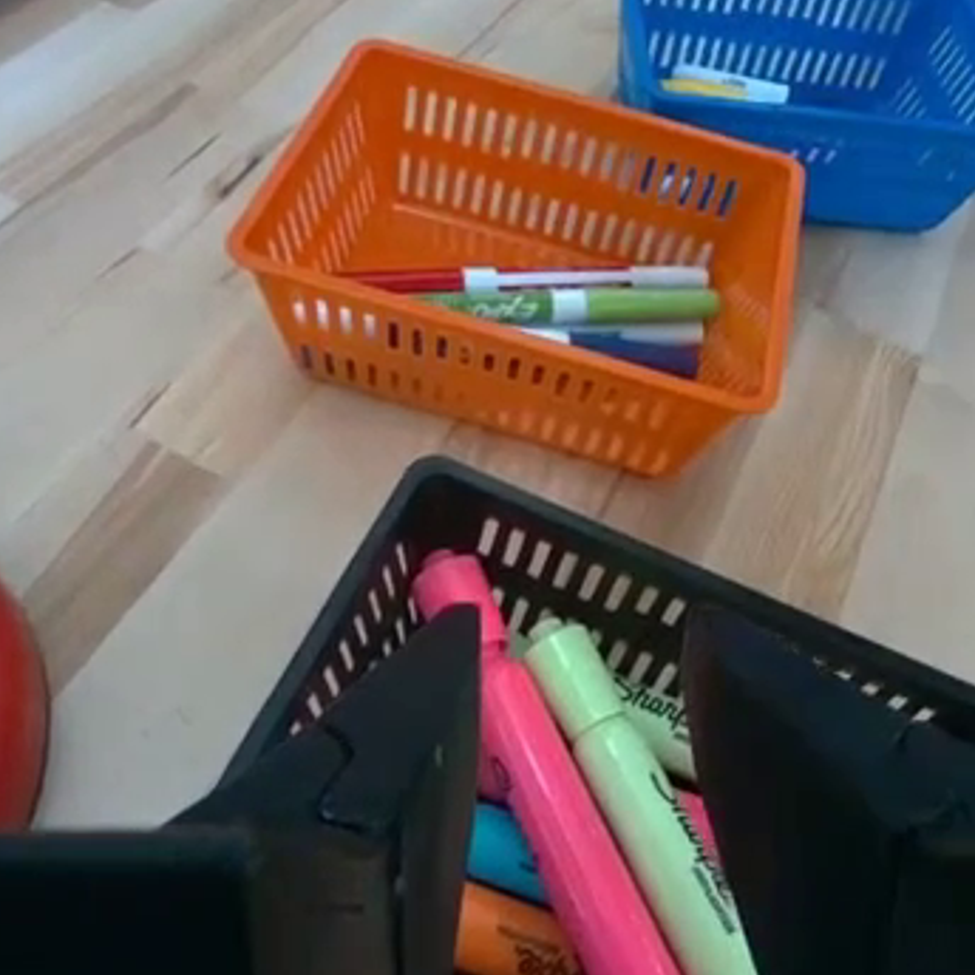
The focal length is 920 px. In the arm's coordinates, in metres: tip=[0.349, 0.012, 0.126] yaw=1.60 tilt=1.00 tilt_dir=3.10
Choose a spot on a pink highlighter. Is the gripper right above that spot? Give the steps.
Pink highlighter: at (556, 795)
Spot straight below the gripper: (498, 892)
Error right in the picture ≈ 0.010 m
Error up in the picture ≈ 0.016 m
Picture right, in the arm's axes = (cos(yaw), sin(yaw)) = (cos(1.60), sin(1.60)) = (-0.029, 1.000)
Picture up, in the arm's axes = (-sin(yaw), cos(yaw)) = (-1.000, -0.029)
Move = error right × picture right + error up × picture up = 0.010 × (-0.029, 1.000) + 0.016 × (-1.000, -0.029) = (-0.016, 0.010) m
Goal = tip + move = (0.349, 0.012) + (-0.016, 0.010) = (0.333, 0.022) m
Length of the move = √((-0.016)² + 0.010²) = 0.019 m
Lined up (within 0.02 m)? 0.019 < 0.02, so yes
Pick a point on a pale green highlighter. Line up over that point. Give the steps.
Pale green highlighter: at (656, 809)
Spot straight below the gripper: (498, 892)
Error right in the picture ≈ 0.032 m
Error up in the picture ≈ 0.013 m
Picture right, in the arm's axes = (cos(yaw), sin(yaw)) = (cos(1.60), sin(1.60)) = (-0.029, 1.000)
Picture up, in the arm's axes = (-sin(yaw), cos(yaw)) = (-1.000, -0.029)
Move = error right × picture right + error up × picture up = 0.032 × (-0.029, 1.000) + 0.013 × (-1.000, -0.029) = (-0.014, 0.032) m
Goal = tip + move = (0.349, 0.012) + (-0.014, 0.032) = (0.335, 0.044) m
Length of the move = √((-0.014)² + 0.032²) = 0.035 m
Lined up before the move (within 0.02 m)? 0.035 ≥ 0.02, so no
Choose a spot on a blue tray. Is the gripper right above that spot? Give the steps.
Blue tray: at (840, 86)
Spot straight below the gripper: (498, 892)
Error right in the picture ≈ 0.155 m
Error up in the picture ≈ 0.347 m
Picture right, in the arm's axes = (cos(yaw), sin(yaw)) = (cos(1.60), sin(1.60)) = (-0.029, 1.000)
Picture up, in the arm's axes = (-sin(yaw), cos(yaw)) = (-1.000, -0.029)
Move = error right × picture right + error up × picture up = 0.155 × (-0.029, 1.000) + 0.347 × (-1.000, -0.029) = (-0.351, 0.145) m
Goal = tip + move = (0.349, 0.012) + (-0.351, 0.145) = (-0.002, 0.157) m
Length of the move = √((-0.351)² + 0.145²) = 0.380 m
Lined up (within 0.02 m)? 0.380 ≥ 0.02, so no
